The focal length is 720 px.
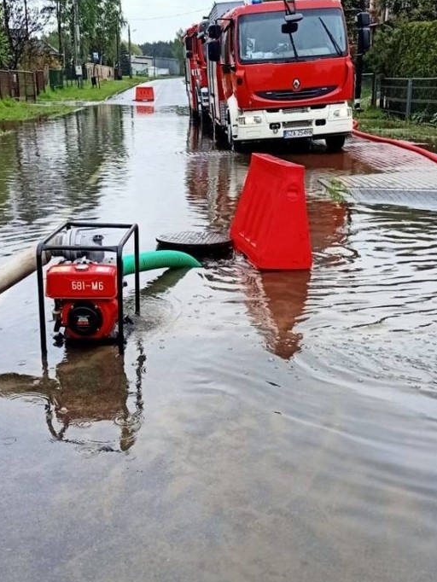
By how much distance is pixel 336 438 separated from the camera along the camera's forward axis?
3.75 meters

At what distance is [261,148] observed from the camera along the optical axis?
57.8ft

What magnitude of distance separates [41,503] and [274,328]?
258 centimetres

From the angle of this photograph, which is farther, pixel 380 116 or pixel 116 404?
pixel 380 116

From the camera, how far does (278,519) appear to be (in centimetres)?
306

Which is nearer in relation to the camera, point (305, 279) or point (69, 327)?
point (69, 327)

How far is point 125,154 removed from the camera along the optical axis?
17.5 metres

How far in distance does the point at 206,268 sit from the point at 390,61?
76.3 feet

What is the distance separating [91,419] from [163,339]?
4.30ft

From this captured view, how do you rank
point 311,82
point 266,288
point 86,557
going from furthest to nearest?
1. point 311,82
2. point 266,288
3. point 86,557

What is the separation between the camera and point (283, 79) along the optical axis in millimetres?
14993

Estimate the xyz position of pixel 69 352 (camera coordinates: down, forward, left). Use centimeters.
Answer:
(43, 505, 104)

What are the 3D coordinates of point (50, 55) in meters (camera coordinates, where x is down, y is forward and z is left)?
(-24.33, 75.50, 17.37)

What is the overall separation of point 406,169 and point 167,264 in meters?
8.74

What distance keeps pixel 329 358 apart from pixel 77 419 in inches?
68.1

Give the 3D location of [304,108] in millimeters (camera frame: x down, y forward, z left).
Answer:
(-3843, 15357, -1811)

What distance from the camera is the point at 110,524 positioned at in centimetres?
304

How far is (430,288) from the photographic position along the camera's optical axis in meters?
6.32

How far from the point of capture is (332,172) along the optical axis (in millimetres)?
13587

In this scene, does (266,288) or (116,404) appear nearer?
(116,404)

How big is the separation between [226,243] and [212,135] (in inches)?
607

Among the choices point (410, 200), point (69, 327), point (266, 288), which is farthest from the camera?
point (410, 200)

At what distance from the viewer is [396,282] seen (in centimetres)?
653
